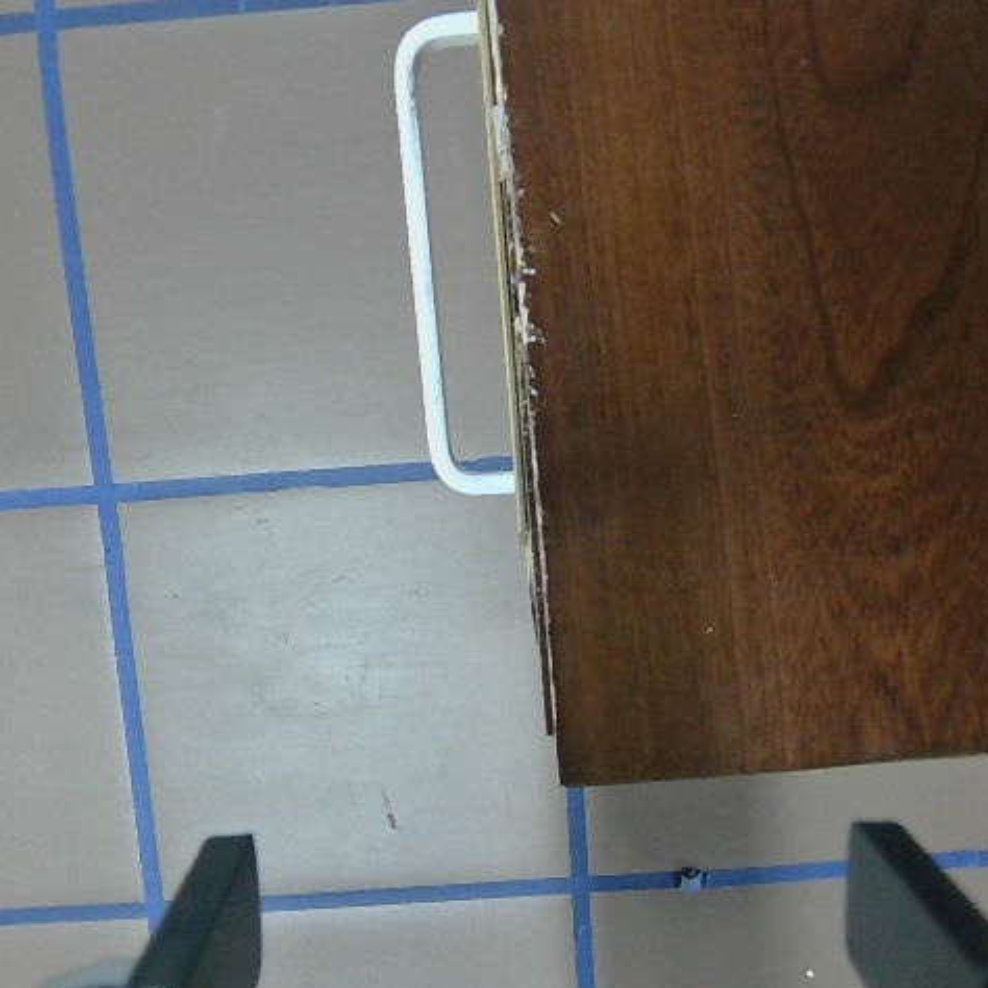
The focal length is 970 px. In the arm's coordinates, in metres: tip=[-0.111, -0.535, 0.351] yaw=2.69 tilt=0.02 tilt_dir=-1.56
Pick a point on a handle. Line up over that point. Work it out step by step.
Handle: pixel (457, 32)
Going straight down, the gripper lands at: (505, 547)
Gap right in the image ≈ -0.016 m
Gap up in the image ≈ 0.202 m
Image right, in the arm's axes = (cos(yaw), sin(yaw)) = (cos(2.69), sin(2.69)) = (-0.900, 0.436)
Image up, in the arm's axes = (-sin(yaw), cos(yaw)) = (-0.436, -0.900)
Move = gap right × image right + gap up × image up = -0.016 × (-0.900, 0.436) + 0.202 × (-0.436, -0.900) = (-0.074, -0.189) m
Goal = tip + move = (-0.111, -0.535) + (-0.074, -0.189) = (-0.185, -0.724) m
Distance to move = √((-0.074)² + (-0.189)²) = 0.203 m
Lined up before the move (within 0.02 m)? 0.203 ≥ 0.02, so no
